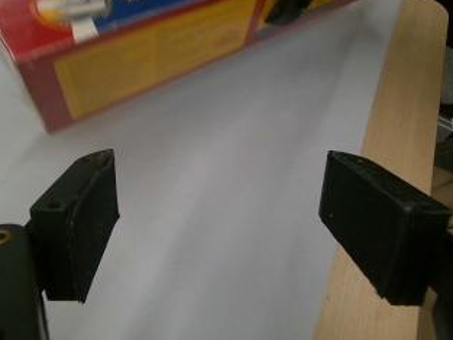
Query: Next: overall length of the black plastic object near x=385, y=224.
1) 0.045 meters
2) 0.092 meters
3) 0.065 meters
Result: 1)
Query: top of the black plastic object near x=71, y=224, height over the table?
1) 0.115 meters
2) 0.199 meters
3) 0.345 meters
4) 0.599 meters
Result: 1)
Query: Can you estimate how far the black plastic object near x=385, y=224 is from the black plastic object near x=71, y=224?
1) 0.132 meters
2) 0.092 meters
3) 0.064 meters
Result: 2)
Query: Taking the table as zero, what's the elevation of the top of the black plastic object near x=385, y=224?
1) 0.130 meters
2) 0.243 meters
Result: 1)
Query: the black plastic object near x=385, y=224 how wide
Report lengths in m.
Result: 0.031 meters.
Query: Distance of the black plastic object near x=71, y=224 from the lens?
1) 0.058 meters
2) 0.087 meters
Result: 2)
